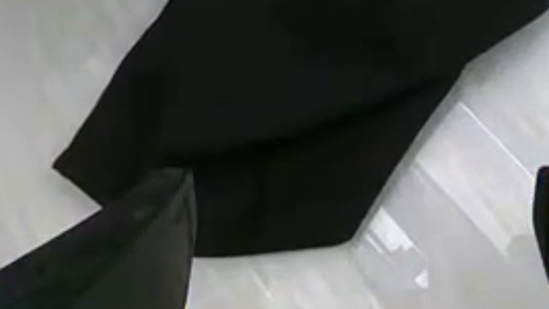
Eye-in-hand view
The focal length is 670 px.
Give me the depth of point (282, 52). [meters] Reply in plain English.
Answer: From the viewpoint of this photo, point (282, 52) is 0.252 meters away.
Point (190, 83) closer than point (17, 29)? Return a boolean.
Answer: true
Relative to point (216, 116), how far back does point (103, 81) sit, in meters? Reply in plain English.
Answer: Relative to point (216, 116), point (103, 81) is further back by 0.048 meters.
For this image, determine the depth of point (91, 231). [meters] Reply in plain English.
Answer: Point (91, 231) appears at a camera distance of 0.083 meters.
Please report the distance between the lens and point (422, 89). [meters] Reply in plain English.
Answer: Relative to the camera, point (422, 89) sits at a depth of 0.235 meters.
